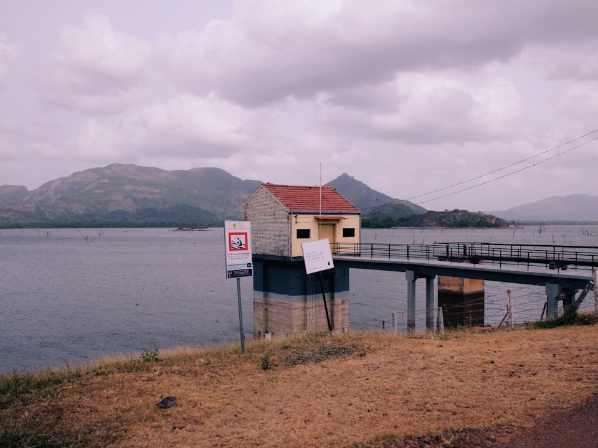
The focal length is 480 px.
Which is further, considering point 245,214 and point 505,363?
point 245,214

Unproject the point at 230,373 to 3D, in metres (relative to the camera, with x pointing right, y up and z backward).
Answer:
(-2.11, -4.62, -14.72)

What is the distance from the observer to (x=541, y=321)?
19027 mm

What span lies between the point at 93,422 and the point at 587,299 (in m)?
45.2

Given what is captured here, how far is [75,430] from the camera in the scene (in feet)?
33.4

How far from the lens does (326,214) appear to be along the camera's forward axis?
33.5 m

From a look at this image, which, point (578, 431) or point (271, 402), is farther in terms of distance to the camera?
point (271, 402)

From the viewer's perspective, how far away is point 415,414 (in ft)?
32.4

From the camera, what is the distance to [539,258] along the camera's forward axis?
29.3 metres

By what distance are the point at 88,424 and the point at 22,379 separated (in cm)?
512

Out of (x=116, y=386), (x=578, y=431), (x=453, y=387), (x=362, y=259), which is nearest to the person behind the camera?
(x=578, y=431)

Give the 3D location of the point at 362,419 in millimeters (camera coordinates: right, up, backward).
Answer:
(1320, -4089, -9919)

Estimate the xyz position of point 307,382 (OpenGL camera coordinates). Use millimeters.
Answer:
(233, -4364, -13059)

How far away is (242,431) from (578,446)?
242 inches

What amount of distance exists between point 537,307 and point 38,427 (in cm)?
4617

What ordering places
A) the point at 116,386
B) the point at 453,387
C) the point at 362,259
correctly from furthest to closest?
the point at 362,259 → the point at 116,386 → the point at 453,387

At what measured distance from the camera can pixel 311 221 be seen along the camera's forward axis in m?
32.6

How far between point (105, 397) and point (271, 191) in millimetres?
21752

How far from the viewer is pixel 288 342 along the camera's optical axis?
64.0 ft

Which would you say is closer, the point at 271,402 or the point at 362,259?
the point at 271,402

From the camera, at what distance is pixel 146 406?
462 inches

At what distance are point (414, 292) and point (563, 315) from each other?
12245 mm

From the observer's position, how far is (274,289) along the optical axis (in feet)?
111
